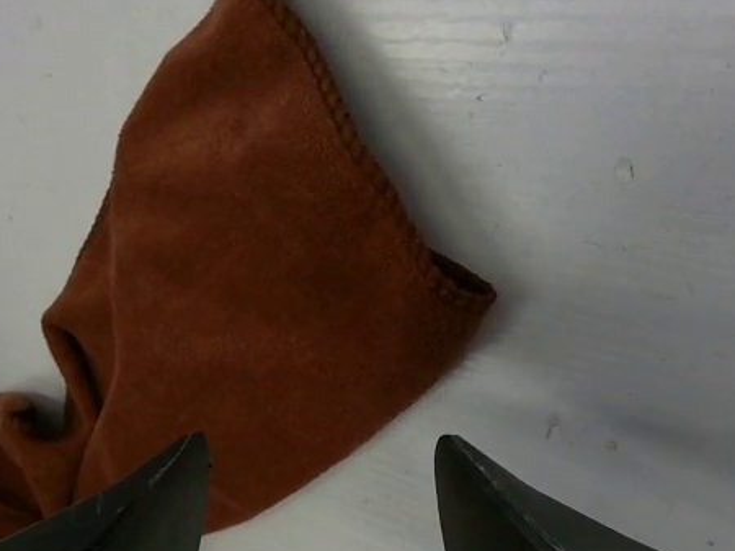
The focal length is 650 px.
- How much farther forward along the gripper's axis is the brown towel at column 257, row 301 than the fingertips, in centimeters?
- Around 6.0 centimeters to go.
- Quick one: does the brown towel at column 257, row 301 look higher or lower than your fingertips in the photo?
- The brown towel at column 257, row 301 is higher in the photo.
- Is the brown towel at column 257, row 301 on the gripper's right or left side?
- Left, I think.
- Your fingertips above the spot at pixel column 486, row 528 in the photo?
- Yes.
